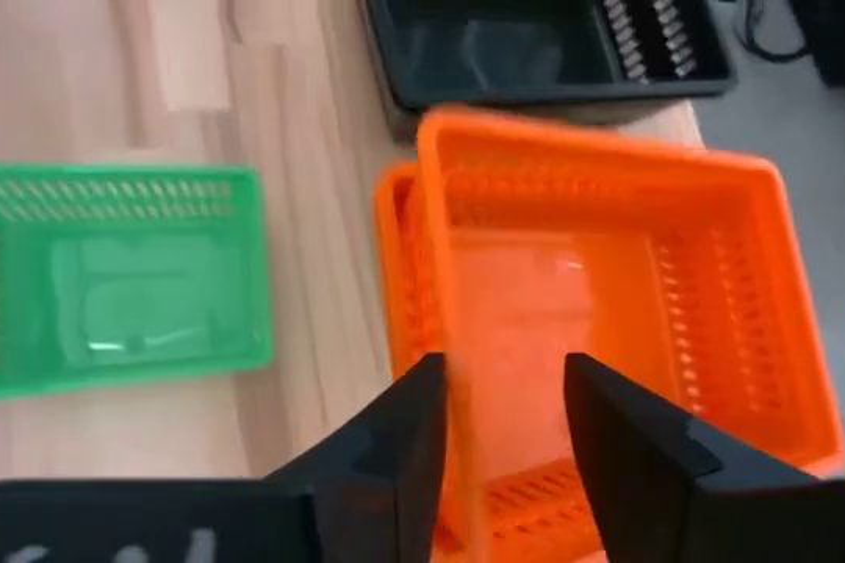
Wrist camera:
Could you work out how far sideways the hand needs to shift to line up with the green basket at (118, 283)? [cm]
21.9 left

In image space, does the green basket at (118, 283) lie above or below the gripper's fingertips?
above

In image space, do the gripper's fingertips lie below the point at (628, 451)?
no

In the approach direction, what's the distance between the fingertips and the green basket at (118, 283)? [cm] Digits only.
18.5

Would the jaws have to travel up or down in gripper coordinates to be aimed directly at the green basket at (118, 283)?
down

